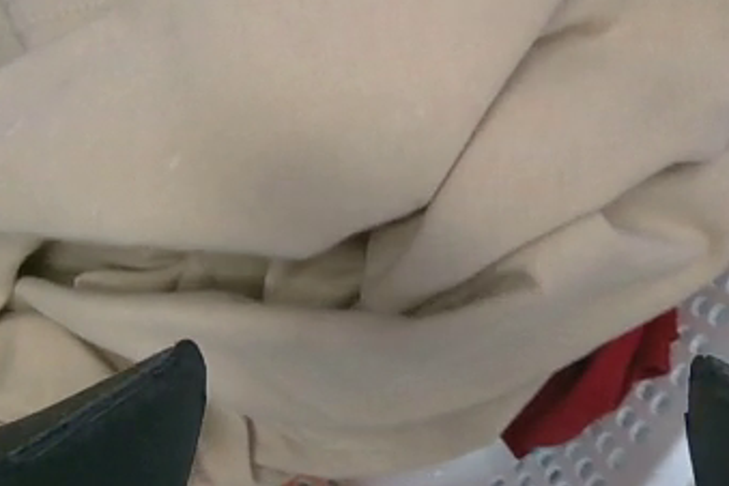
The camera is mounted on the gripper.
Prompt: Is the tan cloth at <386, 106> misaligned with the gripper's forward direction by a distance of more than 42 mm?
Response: no

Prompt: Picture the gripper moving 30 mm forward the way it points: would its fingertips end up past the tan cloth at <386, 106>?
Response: no

